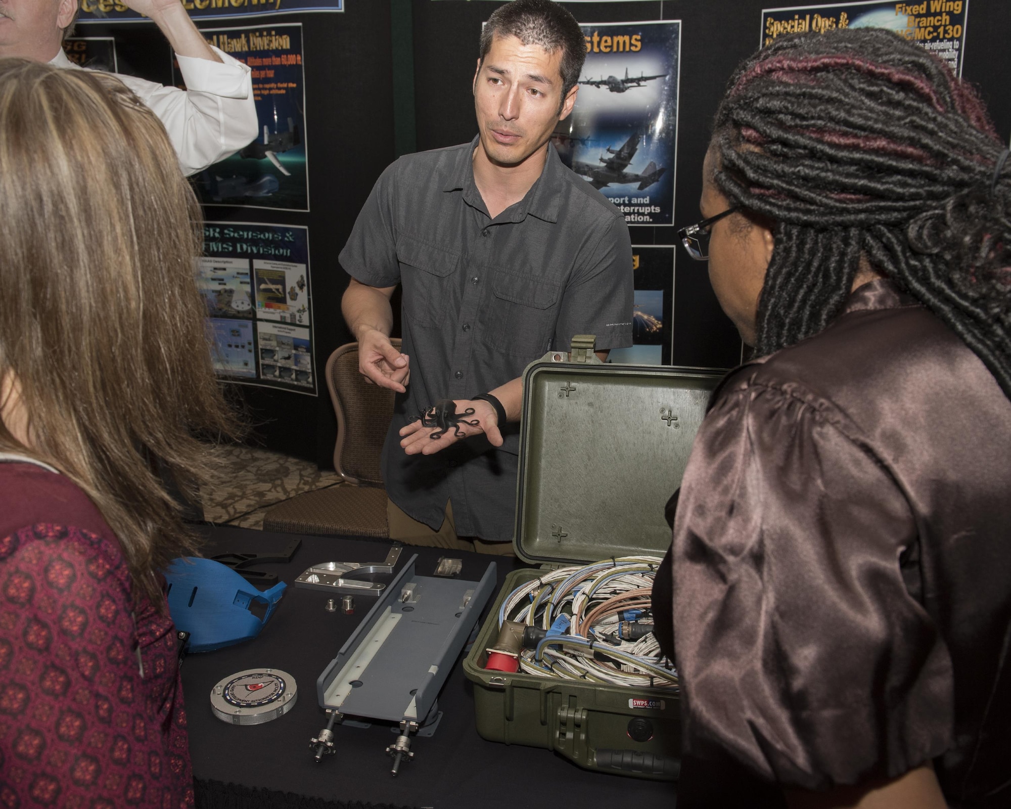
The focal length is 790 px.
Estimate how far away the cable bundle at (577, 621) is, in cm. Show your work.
Opposite edges: (487, 655), (665, 656)
Actual span ≈ 34.9 cm
Span in pixels = √((665 − 487)² + (656 − 655)²) = 178 px
Distance = focal length × actual span / span in pixels = 790 × 34.9 / 178 = 154.9 cm
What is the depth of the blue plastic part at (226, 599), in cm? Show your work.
Opposite edges: (167, 584), (286, 584)
Actual span ≈ 23.4 cm
Span in pixels = 286 − 167 = 119 px
Distance = focal length × actual span / span in pixels = 790 × 23.4 / 119 = 155.3 cm
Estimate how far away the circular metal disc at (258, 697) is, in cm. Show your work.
Opposite edges: (211, 704), (297, 689)
Actual span ≈ 15.5 cm
Span in pixels = √((297 − 211)² + (704 − 689)²) = 87 px
Distance = focal length × actual span / span in pixels = 790 × 15.5 / 87 = 140.7 cm
